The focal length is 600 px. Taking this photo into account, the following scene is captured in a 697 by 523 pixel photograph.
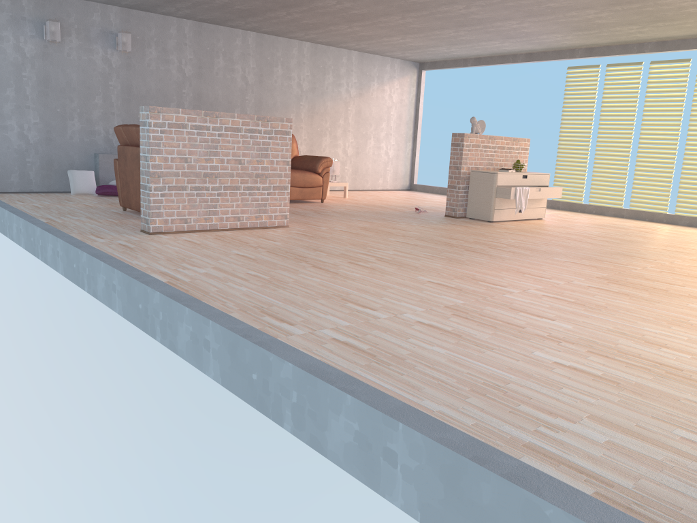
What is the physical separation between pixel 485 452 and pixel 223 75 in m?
8.69

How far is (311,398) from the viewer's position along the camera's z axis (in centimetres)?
187

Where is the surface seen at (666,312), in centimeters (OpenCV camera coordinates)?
(181, 29, 344)

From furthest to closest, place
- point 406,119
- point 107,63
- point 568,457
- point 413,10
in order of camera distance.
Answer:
point 406,119, point 107,63, point 413,10, point 568,457

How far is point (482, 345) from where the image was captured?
2.67 m

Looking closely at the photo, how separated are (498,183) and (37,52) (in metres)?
5.93

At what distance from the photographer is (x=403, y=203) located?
367 inches

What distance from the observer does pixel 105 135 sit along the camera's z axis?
823 centimetres

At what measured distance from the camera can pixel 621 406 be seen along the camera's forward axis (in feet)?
6.88

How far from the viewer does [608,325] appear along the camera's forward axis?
311 cm

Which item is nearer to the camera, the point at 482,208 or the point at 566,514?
the point at 566,514

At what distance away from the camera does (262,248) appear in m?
4.76

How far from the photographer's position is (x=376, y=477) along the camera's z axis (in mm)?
1659

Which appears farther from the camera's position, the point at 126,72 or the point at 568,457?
the point at 126,72

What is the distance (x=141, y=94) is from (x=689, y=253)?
7.08 m

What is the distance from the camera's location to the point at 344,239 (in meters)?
5.44

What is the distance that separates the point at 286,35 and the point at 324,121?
1.60m

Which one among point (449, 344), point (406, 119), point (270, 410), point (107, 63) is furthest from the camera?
point (406, 119)

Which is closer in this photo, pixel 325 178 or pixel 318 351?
pixel 318 351

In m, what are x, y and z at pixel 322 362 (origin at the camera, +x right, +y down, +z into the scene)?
(-0.09, 0.33, 1.96)

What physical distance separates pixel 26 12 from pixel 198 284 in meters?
5.89

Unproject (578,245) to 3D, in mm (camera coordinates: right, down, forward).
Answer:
(2243, -156, 5877)

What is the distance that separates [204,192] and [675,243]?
193 inches
